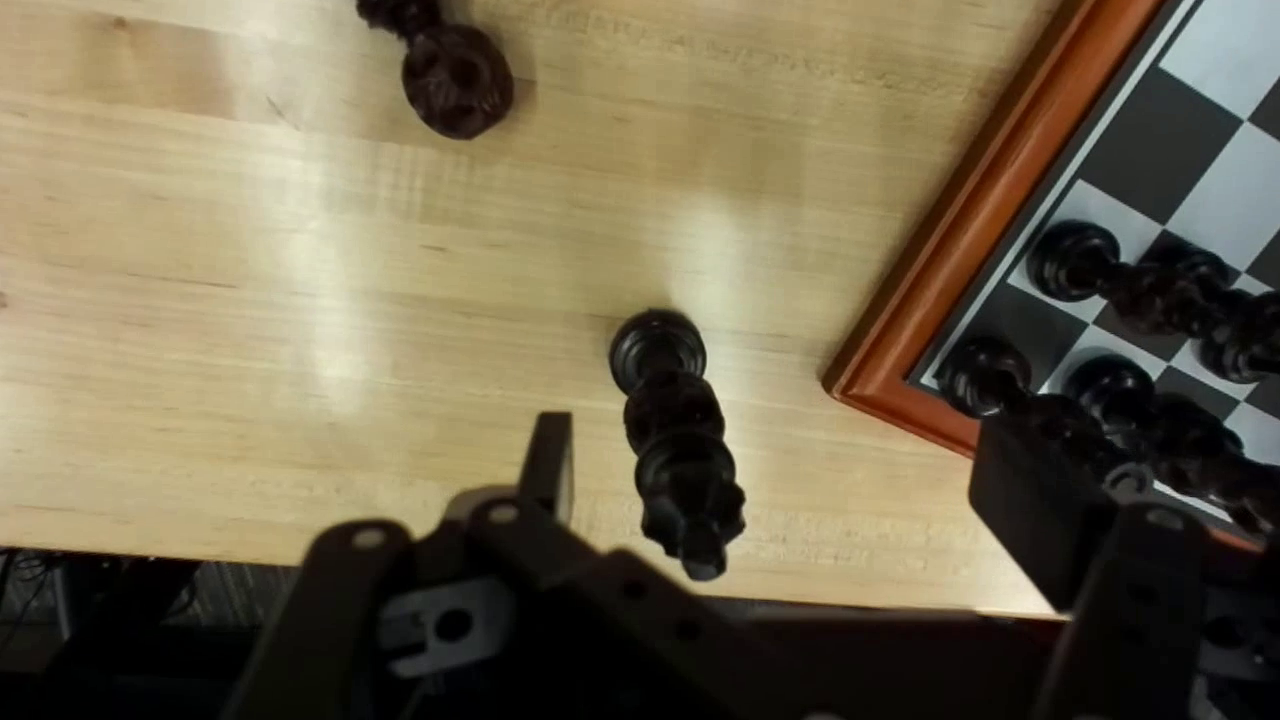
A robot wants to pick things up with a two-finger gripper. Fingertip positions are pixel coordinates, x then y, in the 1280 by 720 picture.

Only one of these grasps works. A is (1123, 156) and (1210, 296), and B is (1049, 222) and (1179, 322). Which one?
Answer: B

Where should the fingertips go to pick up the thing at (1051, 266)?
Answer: [[1082, 330], [1140, 232]]

